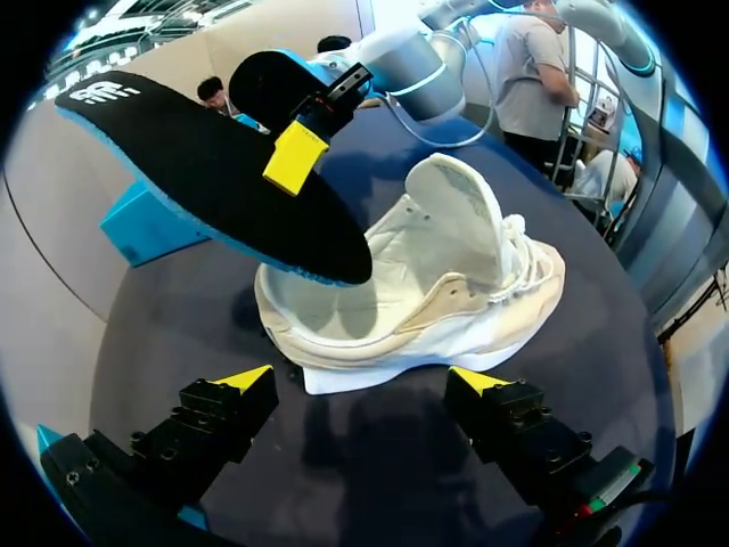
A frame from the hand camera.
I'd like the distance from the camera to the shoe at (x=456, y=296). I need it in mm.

approximately 124 mm

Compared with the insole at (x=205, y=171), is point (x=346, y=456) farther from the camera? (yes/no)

yes

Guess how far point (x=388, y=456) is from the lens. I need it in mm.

approximately 157 mm

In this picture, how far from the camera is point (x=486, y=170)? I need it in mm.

approximately 401 mm

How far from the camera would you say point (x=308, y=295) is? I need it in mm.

approximately 169 mm

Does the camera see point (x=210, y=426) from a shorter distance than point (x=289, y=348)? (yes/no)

yes

